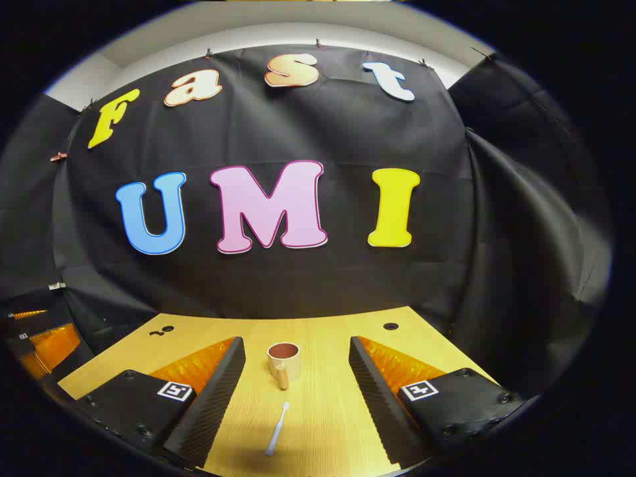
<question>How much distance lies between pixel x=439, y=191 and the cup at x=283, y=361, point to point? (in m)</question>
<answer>0.792 m</answer>
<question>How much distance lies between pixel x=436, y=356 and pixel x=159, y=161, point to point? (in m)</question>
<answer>1.100 m</answer>
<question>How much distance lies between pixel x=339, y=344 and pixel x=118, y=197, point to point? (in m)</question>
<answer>0.984 m</answer>
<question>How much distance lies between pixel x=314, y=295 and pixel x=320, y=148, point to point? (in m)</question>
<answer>0.566 m</answer>
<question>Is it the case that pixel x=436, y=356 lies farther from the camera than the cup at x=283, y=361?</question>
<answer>Yes</answer>
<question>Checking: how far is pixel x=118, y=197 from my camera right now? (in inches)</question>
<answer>20.4 in</answer>
